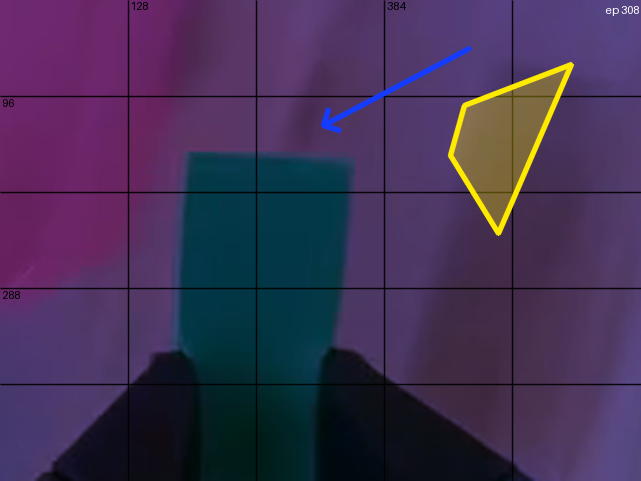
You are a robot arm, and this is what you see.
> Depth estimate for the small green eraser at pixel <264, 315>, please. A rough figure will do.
Around 10 cm.
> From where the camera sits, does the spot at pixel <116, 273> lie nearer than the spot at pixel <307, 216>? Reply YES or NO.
NO.
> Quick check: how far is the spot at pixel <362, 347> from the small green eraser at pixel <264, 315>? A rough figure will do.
Around 14 cm.
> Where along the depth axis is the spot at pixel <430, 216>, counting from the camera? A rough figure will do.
Around 23 cm.
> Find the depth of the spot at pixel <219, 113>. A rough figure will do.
Around 24 cm.
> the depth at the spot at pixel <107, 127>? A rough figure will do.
Around 24 cm.
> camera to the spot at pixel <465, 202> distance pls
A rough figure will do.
Around 23 cm.
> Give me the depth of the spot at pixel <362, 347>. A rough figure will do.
Around 23 cm.
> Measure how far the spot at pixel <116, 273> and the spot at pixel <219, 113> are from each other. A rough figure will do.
Around 5 cm.
